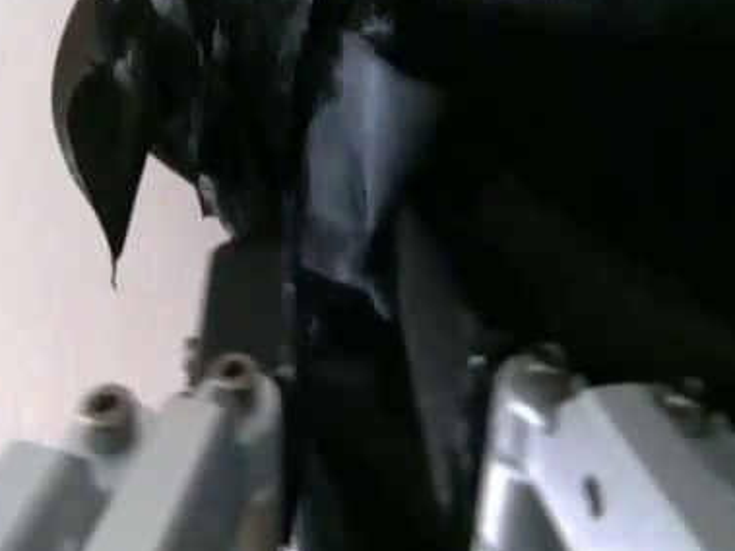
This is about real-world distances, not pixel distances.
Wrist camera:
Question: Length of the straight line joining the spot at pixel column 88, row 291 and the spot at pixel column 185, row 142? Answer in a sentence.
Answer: I'd say 0.136 meters.

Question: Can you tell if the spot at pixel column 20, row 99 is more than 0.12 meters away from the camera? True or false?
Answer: true

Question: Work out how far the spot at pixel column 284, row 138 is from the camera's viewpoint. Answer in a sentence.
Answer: I'd say 0.129 meters.

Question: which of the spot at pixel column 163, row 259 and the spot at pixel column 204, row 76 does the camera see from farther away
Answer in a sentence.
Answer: The spot at pixel column 163, row 259 is farther.

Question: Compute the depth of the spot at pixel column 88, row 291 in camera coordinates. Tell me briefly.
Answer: Close to 0.247 meters.

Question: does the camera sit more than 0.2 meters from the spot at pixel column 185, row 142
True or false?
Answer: false

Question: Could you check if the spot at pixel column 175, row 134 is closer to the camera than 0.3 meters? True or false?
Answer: true

